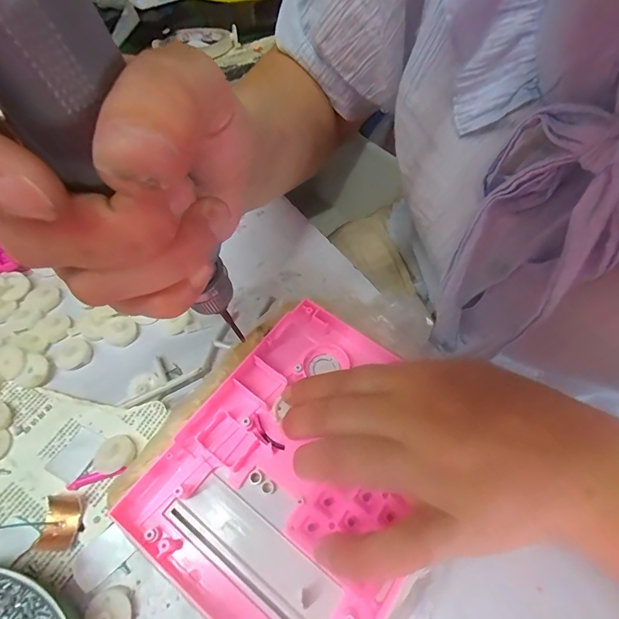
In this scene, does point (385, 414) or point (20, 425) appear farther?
point (20, 425)

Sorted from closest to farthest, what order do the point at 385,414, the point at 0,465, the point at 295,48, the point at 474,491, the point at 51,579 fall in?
the point at 474,491 < the point at 385,414 < the point at 51,579 < the point at 0,465 < the point at 295,48

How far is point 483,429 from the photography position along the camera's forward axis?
15.3 centimetres

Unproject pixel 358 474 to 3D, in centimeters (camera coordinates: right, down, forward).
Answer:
(2.0, 6.8, 15.2)

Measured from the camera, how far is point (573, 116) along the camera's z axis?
6.23 inches

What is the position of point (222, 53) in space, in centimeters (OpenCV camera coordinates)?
(-10.9, -32.0, 46.4)

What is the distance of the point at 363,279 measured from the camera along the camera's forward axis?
320 mm

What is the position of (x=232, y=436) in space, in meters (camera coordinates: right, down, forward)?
(-0.044, 0.074, 0.215)

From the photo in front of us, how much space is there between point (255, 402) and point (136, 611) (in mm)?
124

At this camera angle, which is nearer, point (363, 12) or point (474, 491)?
point (474, 491)

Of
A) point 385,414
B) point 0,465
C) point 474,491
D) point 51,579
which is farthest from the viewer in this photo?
point 0,465

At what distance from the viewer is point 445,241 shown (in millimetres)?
258

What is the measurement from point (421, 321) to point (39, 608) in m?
0.271

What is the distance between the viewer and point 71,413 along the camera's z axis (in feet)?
0.799

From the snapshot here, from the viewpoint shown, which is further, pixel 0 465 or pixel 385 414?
pixel 0 465

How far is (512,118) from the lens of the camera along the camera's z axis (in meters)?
0.194

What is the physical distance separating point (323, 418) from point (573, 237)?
14.4 centimetres

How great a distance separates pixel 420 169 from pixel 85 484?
0.294 metres

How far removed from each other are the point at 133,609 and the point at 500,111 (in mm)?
330

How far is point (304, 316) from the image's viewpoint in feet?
0.843

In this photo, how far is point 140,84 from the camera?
83mm

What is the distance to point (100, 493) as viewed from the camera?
0.222 metres

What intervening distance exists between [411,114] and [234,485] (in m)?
0.253
